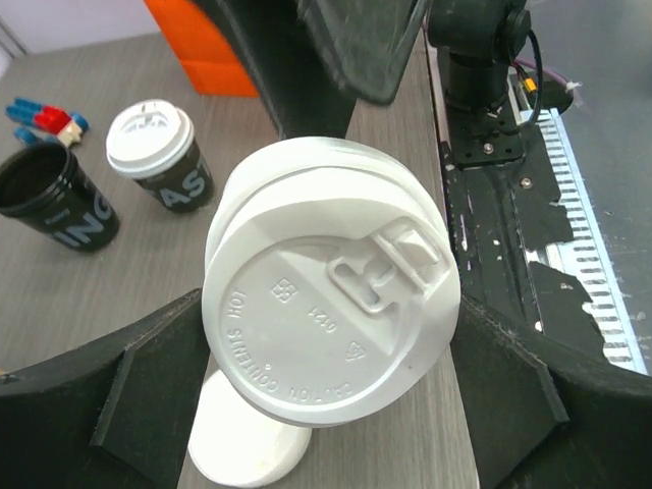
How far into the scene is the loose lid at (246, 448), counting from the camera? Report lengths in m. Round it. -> about 0.33 m
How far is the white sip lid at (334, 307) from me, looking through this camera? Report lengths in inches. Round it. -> about 5 in
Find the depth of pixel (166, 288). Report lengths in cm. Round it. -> about 46 cm
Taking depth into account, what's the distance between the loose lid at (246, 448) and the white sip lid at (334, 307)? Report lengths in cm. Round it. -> about 25 cm
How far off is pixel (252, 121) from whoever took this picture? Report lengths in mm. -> about 566 mm
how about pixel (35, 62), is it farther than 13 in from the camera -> yes
